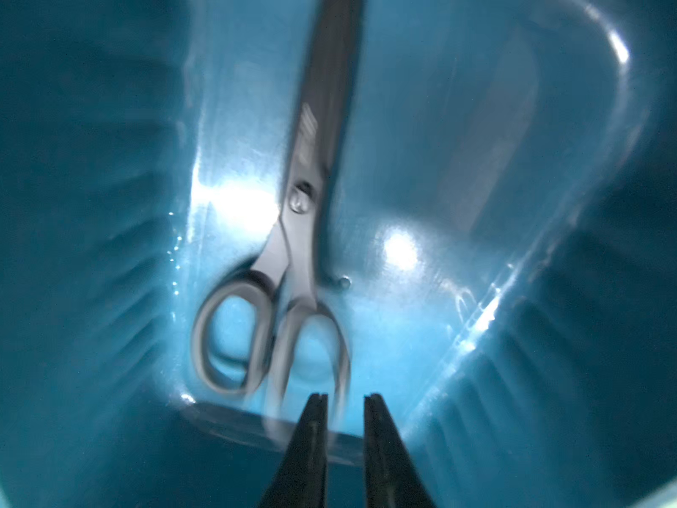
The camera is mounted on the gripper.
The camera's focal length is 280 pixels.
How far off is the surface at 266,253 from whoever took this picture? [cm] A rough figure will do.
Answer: Roughly 11cm from the viewpoint.
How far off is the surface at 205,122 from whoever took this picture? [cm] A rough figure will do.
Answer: Roughly 9cm from the viewpoint.
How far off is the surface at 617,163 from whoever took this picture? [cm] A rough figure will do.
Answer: Roughly 10cm from the viewpoint.
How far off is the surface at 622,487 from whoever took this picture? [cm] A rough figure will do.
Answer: Roughly 8cm from the viewpoint.
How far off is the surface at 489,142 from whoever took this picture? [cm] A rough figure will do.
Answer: Roughly 10cm from the viewpoint.
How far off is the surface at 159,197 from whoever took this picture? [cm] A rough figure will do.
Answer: Roughly 9cm from the viewpoint.
